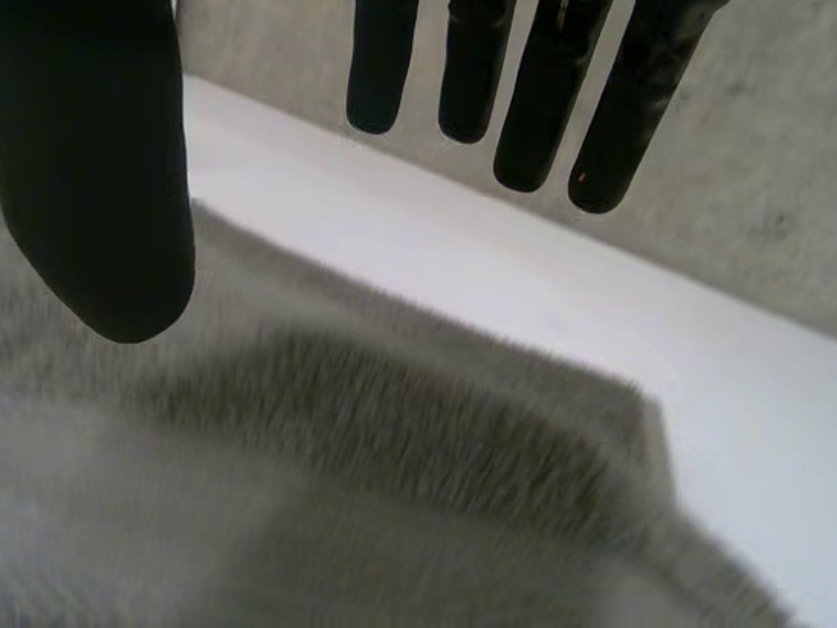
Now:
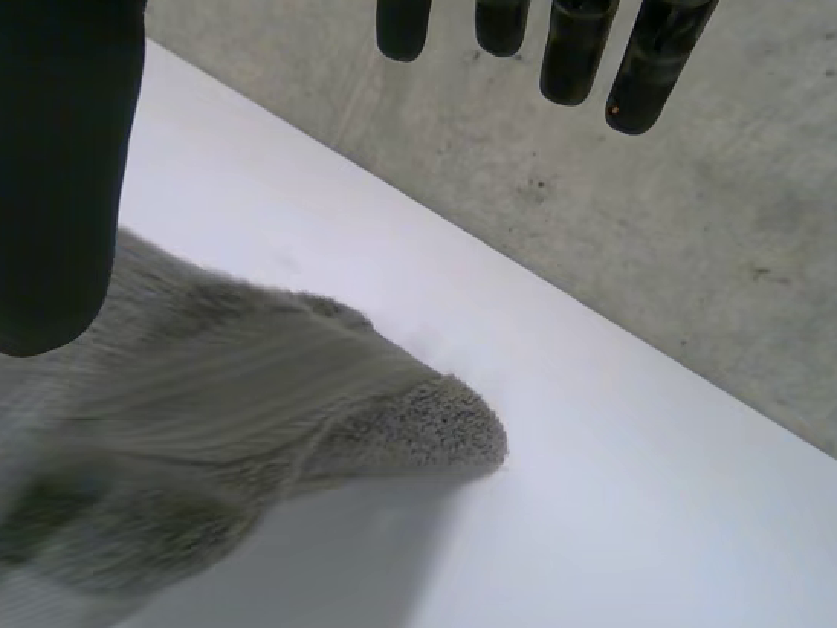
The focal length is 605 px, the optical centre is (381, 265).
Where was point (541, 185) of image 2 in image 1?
[781, 220]
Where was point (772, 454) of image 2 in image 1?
out of view
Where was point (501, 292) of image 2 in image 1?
[764, 341]
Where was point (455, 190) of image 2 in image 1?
[675, 237]
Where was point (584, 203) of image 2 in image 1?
out of view
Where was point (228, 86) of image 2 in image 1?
[413, 165]
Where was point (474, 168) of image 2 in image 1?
[695, 212]
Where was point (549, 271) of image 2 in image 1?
[803, 314]
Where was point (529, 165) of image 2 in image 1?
[762, 200]
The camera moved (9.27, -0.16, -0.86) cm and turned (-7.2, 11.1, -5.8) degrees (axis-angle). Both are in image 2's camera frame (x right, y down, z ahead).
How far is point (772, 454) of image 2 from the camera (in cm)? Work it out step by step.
Match in image 1: out of view, so can't triangulate
Estimated depth ≈ 46.9 cm
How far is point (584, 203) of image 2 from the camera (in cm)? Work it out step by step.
Match in image 1: out of view, so can't triangulate
Estimated depth ≈ 55.9 cm
